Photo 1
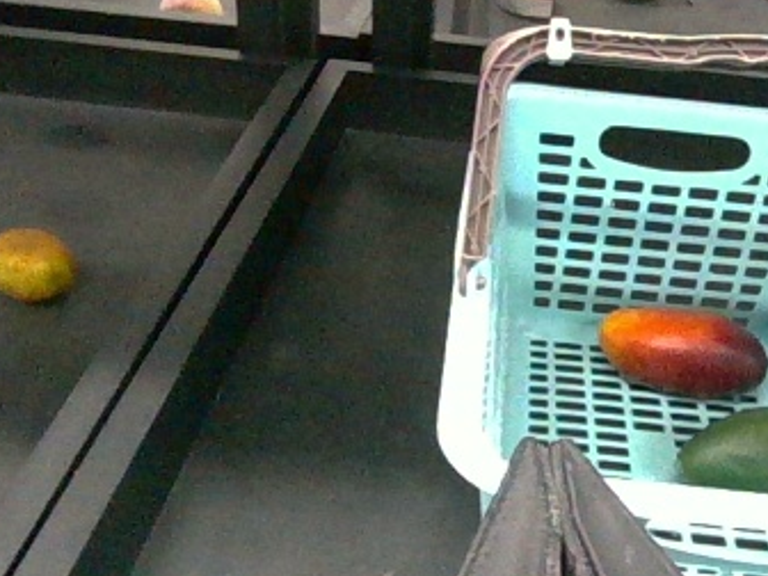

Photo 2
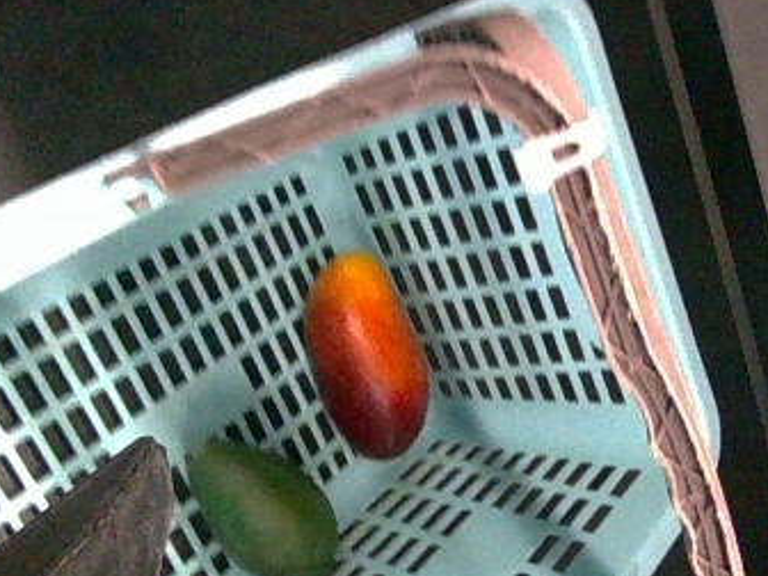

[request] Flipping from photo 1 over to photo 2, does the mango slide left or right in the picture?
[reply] Left
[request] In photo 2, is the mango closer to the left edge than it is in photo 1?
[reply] Yes
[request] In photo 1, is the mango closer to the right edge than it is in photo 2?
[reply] Yes
